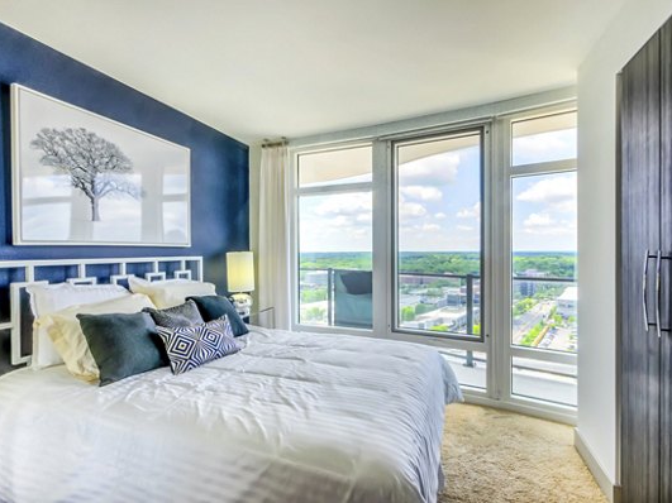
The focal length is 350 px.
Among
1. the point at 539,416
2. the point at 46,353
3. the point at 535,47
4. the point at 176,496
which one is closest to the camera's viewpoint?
the point at 176,496

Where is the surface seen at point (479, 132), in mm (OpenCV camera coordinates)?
(1308, -1097, 3213)

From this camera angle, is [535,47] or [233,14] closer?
[233,14]

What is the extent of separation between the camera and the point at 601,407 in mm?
2106

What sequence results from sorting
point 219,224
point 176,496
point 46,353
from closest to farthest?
point 176,496 < point 46,353 < point 219,224

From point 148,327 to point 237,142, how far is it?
8.79 ft

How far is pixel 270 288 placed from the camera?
13.1ft

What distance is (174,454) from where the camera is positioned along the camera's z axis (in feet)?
4.07

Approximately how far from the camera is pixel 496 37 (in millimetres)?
2144

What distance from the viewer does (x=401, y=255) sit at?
11.9ft

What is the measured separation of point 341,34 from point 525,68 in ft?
4.56

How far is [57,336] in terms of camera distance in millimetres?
1867

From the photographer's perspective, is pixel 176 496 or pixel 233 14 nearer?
pixel 176 496

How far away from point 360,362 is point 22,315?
1.97 metres

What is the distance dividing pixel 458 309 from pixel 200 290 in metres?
2.38

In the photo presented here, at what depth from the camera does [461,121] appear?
320 centimetres

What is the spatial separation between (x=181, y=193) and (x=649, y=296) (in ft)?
10.9

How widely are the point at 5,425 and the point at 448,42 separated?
3.10 m

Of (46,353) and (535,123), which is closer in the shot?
(46,353)

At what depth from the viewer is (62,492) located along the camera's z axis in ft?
4.50

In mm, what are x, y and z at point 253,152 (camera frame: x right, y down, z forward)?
(-1008, -1214, 4240)

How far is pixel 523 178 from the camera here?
121 inches

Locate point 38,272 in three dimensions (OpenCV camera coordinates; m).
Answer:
(-1.84, 0.13, 2.13)
